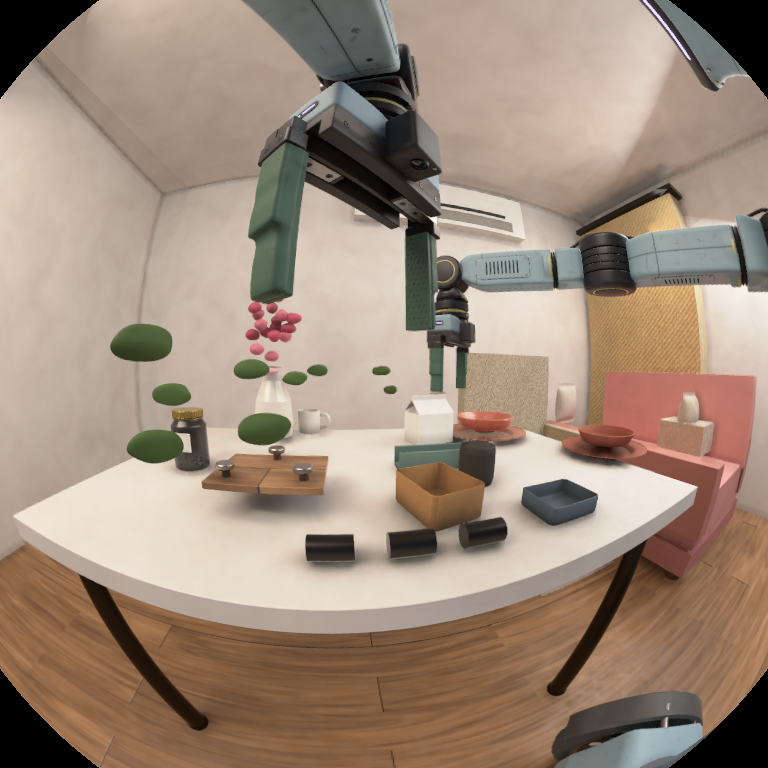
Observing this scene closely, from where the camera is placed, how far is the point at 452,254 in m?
2.258

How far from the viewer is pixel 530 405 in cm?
138.2

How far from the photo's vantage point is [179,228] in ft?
6.226

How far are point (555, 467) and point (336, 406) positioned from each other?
179.9 cm

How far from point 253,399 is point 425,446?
183.1 cm

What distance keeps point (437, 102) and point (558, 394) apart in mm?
2182

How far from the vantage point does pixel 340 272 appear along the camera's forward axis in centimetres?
213.9

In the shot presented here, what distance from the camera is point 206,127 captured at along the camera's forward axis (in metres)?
1.199

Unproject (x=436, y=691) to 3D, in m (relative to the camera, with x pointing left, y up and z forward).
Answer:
(-0.155, -0.910, 0.491)

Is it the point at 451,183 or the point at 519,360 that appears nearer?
the point at 519,360

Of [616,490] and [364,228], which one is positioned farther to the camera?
[364,228]

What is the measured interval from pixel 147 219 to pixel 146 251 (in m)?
0.316

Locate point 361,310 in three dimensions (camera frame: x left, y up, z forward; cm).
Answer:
(17.4, 56.9, 217.7)

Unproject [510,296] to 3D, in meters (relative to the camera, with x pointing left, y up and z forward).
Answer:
(-1.143, 0.790, 2.352)

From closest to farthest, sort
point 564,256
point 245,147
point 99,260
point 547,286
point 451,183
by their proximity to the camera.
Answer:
point 564,256 < point 547,286 < point 99,260 < point 245,147 < point 451,183

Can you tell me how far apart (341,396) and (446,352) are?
2.978 feet

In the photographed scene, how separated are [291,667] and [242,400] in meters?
1.886

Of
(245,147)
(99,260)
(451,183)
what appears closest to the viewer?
(99,260)

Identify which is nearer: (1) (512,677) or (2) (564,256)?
(2) (564,256)

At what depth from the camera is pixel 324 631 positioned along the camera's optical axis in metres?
0.200

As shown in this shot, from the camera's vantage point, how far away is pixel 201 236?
6.371 feet

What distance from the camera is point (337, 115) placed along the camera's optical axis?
96 mm

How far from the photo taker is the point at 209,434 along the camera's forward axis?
0.834 meters
